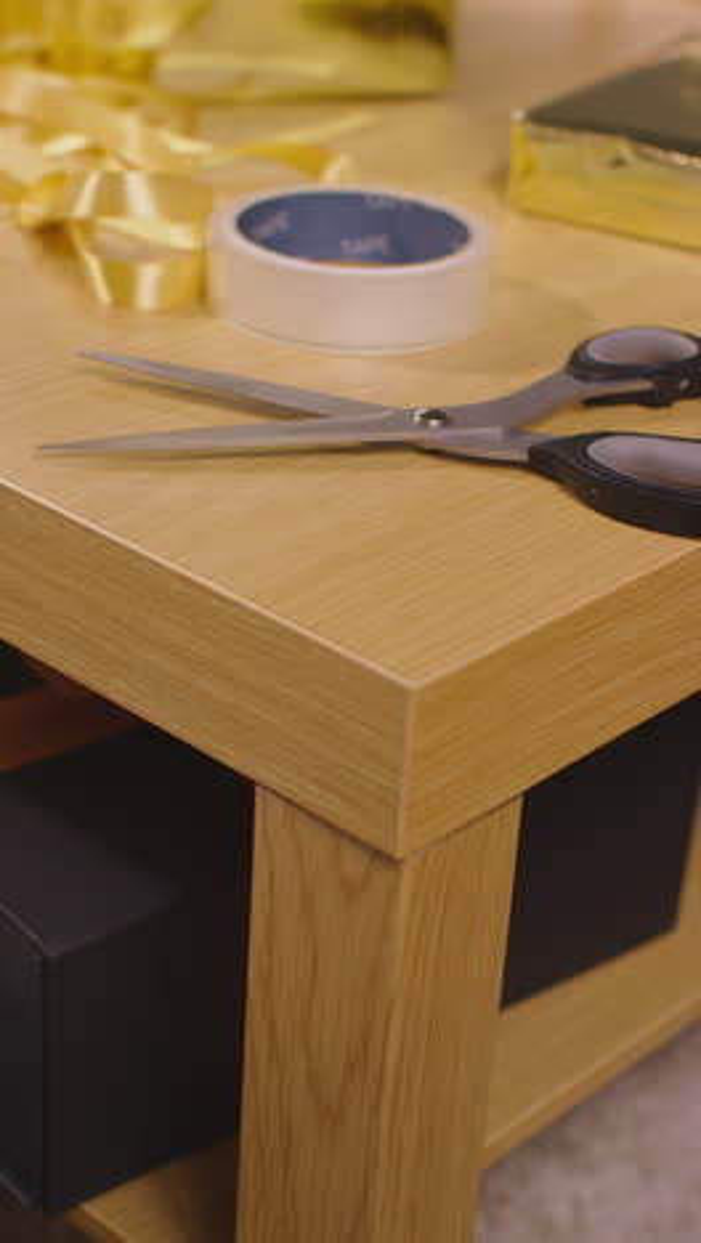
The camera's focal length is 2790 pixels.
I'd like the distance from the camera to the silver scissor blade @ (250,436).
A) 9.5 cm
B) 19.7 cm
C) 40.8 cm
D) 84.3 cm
D
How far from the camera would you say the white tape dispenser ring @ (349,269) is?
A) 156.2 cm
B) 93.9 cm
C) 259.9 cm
B
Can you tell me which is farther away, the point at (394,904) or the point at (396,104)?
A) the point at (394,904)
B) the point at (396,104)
B
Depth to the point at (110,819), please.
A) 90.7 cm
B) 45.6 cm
A
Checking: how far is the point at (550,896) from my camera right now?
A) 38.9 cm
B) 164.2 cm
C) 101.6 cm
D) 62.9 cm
C
